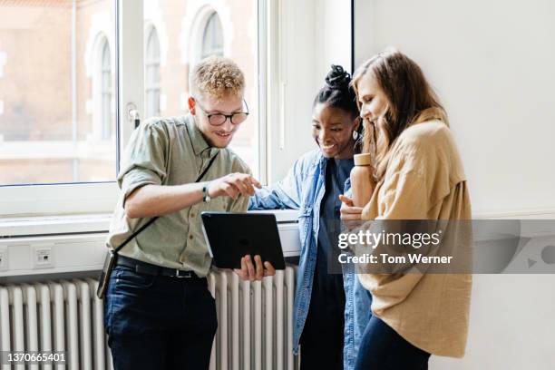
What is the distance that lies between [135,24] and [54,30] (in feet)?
0.99

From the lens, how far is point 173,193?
77.9 inches

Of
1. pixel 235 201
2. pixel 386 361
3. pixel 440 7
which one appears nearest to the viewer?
pixel 386 361

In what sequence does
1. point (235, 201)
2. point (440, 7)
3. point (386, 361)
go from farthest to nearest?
point (440, 7)
point (235, 201)
point (386, 361)

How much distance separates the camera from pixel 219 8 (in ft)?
10.1

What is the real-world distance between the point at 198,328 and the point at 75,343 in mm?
478

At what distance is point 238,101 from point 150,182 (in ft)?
1.18

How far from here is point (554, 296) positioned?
3.40 metres

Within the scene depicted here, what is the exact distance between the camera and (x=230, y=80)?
6.95 feet

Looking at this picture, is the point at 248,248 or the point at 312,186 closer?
the point at 248,248

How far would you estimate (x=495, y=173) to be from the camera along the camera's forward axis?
321 cm

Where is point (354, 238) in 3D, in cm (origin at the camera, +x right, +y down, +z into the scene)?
(24, 17, 227)

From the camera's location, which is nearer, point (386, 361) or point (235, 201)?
point (386, 361)

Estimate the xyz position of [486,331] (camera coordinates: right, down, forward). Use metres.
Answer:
(0.93, 0.65, 3.19)

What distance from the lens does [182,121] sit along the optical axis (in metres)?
2.21

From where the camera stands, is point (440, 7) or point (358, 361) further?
point (440, 7)

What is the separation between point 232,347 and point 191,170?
839 mm

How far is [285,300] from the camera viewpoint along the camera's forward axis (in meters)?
2.83

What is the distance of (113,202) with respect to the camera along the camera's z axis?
279cm

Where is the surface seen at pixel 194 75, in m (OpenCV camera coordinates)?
(-0.25, -0.33, 2.14)

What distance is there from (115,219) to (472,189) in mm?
1649

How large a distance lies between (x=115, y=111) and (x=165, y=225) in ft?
2.60

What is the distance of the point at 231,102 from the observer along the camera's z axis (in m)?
2.11
